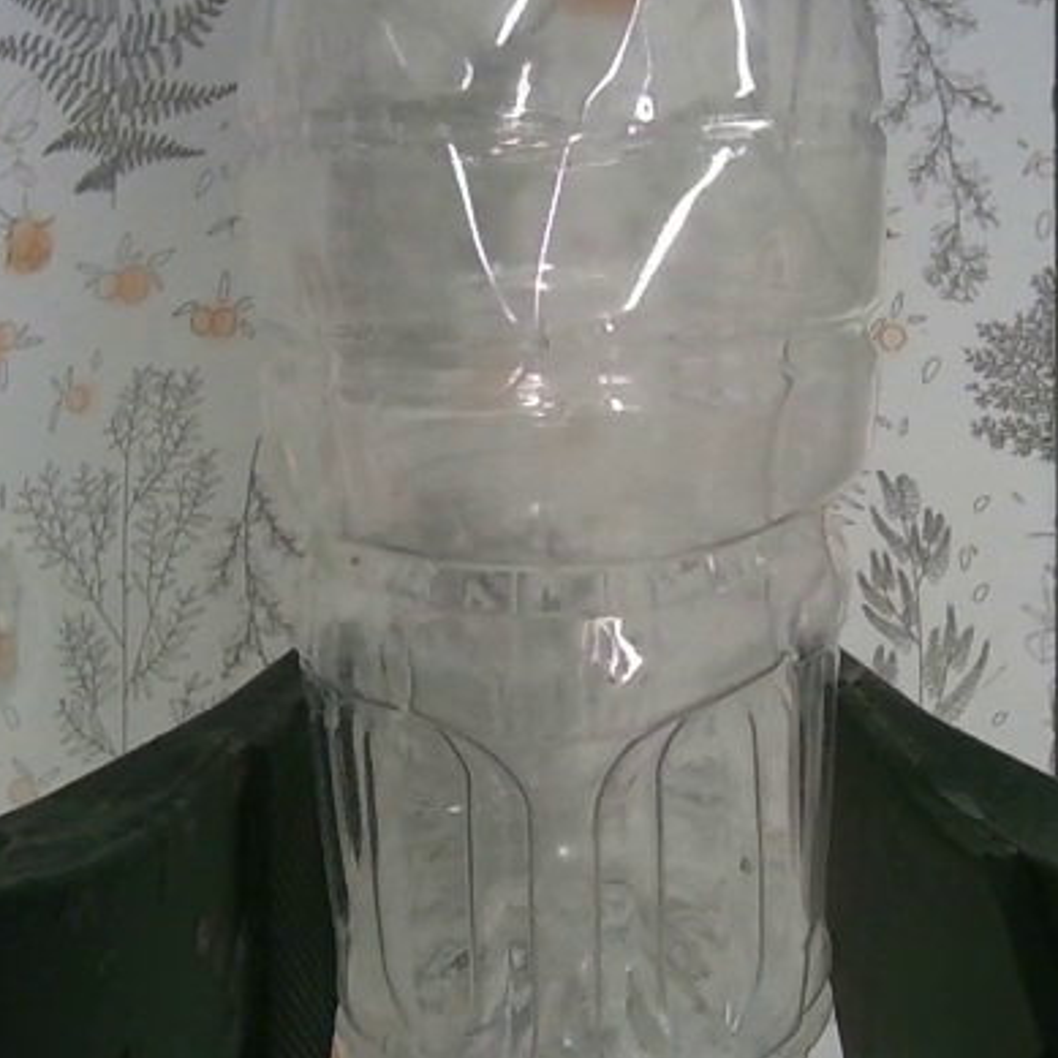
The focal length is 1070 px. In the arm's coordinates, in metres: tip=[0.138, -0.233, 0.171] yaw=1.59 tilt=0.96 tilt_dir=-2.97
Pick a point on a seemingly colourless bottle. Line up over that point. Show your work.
Seemingly colourless bottle: at (591, 961)
Spot straight below the gripper: (580, 650)
Offset right in the image ~ 0.012 m
Offset up in the image ~ -0.026 m
Image right, in the arm's axes = (cos(yaw), sin(yaw)) = (cos(1.59), sin(1.59)) = (-0.019, 1.000)
Image up, in the arm's axes = (-sin(yaw), cos(yaw)) = (-1.000, -0.019)
Move = offset right * image right + offset up * image up = 0.012 * (-0.019, 1.000) + (-0.026) * (-1.000, -0.019) = (0.026, 0.012) m
Goal = tip + move = (0.138, -0.233) + (0.026, 0.012) = (0.164, -0.221) m
Length of the move = sqrt(0.026**2 + 0.012**2) = 0.029 m
Already lined up (within 0.02 m)? 0.029 >= 0.02, so no
